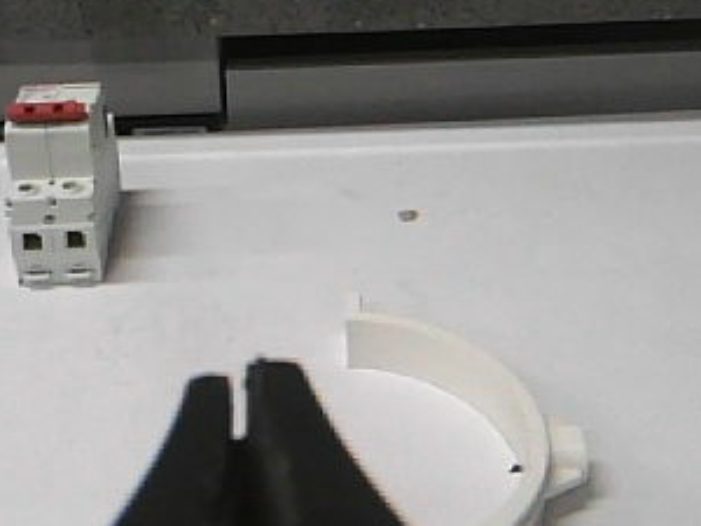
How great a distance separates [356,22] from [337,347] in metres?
0.181

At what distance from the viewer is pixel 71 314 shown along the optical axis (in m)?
0.459

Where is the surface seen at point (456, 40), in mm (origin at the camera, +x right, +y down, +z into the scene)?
(54, -113, 587)

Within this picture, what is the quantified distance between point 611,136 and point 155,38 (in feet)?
0.756

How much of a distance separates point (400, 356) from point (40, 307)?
0.490 ft

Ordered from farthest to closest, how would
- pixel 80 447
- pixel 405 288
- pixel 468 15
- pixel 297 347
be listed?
pixel 468 15
pixel 405 288
pixel 297 347
pixel 80 447

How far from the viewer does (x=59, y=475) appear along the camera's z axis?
38.3 centimetres

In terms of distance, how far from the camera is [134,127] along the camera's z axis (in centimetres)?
59.5

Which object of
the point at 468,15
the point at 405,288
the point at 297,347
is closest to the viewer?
the point at 297,347

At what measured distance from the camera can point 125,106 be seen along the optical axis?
587 millimetres

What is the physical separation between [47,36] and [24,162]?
4.37 inches

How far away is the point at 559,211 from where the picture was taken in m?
0.523

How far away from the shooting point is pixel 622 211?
1.716 feet

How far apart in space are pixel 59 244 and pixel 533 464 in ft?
0.686

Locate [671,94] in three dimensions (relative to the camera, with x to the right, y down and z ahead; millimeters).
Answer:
(162, -86, 601)

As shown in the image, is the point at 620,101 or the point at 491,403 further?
the point at 620,101

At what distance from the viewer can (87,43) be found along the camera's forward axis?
0.560 meters

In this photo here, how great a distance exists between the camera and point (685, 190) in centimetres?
53.9

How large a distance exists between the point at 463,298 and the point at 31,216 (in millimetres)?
176

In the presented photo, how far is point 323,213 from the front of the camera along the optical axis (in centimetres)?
52.3

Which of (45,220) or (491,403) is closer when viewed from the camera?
(491,403)

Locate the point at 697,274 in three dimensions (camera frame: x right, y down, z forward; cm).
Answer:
(13.8, 0.3, 48.3)

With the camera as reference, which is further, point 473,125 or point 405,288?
point 473,125
